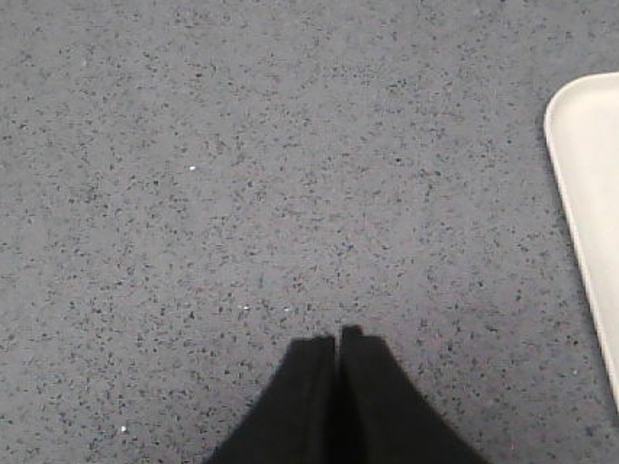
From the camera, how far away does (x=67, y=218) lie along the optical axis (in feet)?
1.38

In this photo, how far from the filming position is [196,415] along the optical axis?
1.202 feet

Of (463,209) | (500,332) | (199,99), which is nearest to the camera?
(500,332)

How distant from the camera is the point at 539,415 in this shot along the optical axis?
34.9 cm

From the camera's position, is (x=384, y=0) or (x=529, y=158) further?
(x=384, y=0)

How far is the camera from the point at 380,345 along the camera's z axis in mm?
116

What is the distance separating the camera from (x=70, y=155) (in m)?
0.44

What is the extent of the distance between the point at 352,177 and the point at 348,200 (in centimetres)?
1.5

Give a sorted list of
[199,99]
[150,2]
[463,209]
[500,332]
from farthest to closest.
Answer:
[150,2], [199,99], [463,209], [500,332]

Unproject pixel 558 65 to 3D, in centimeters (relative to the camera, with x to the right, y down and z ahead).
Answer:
(15.3, -10.2, 43.1)

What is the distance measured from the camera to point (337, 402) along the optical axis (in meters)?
0.11

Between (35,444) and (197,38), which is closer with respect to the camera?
(35,444)

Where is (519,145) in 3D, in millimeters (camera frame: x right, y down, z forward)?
(123, -51, 412)

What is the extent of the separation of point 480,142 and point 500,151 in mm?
13

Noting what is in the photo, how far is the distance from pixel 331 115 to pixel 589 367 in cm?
20.4

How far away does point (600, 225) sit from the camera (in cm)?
38.4

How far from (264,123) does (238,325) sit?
0.419 feet

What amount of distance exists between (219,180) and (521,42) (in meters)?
0.21

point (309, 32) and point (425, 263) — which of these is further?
point (309, 32)

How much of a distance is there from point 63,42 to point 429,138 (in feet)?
0.82

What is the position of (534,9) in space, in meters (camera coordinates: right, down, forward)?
(0.144, -0.143, 0.451)

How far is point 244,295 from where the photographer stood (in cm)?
39.1

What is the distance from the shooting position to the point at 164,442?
1.189ft
